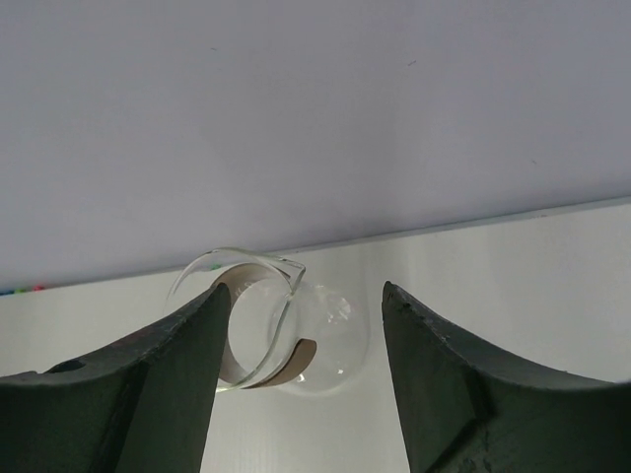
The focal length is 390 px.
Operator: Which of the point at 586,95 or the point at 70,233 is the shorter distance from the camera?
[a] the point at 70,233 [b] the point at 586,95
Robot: b
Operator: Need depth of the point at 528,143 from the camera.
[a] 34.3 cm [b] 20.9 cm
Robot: b
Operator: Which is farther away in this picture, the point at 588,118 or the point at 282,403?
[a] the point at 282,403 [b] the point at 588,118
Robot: a
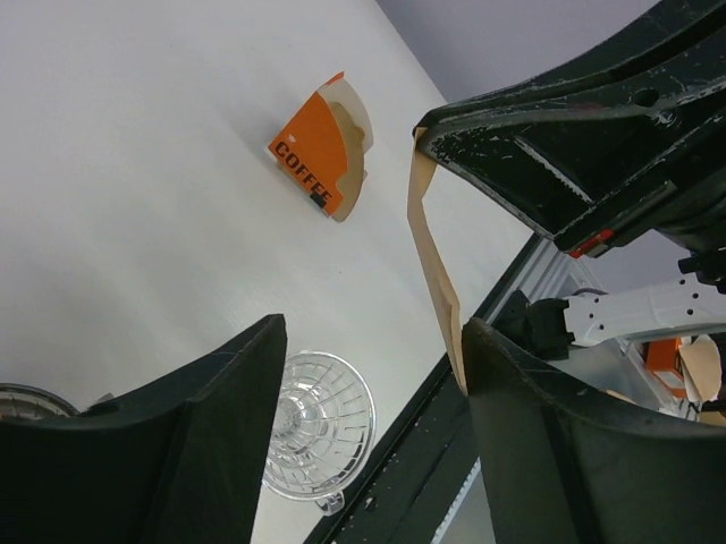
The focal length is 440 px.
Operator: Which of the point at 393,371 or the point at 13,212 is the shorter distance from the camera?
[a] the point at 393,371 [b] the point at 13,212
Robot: b
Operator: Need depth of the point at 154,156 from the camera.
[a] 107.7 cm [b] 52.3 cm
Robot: b
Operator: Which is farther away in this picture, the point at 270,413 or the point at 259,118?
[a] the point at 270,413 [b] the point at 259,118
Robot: b
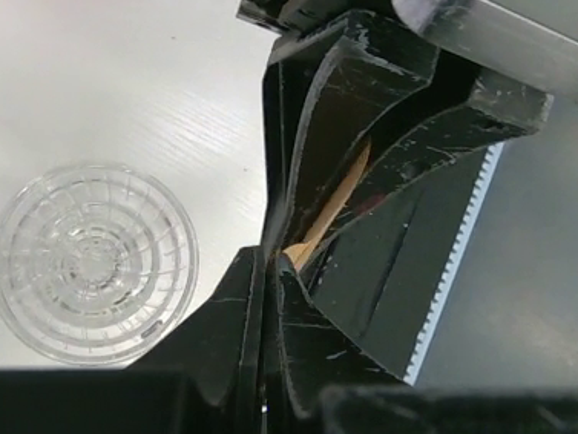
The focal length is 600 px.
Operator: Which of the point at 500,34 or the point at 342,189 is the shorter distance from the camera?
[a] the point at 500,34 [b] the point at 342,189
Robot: a
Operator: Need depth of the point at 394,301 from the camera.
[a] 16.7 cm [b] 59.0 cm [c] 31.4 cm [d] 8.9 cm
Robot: b
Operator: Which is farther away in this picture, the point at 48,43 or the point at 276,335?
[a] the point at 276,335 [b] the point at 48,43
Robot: b
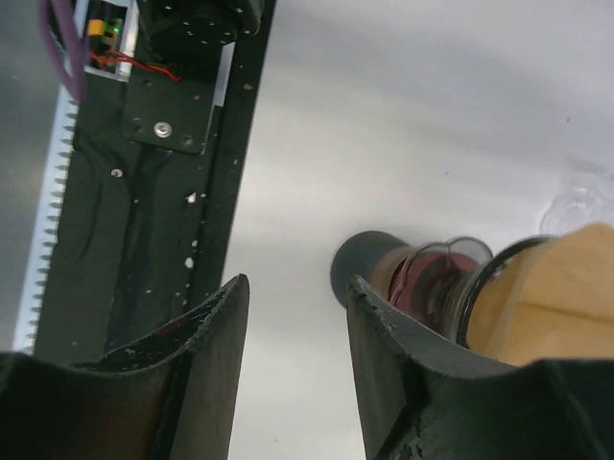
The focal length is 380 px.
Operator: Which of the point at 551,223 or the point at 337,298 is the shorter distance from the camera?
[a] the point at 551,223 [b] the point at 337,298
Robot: b
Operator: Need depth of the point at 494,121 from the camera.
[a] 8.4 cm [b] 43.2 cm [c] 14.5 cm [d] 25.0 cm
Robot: b
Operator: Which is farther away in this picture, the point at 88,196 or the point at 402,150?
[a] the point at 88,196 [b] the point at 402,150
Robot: b
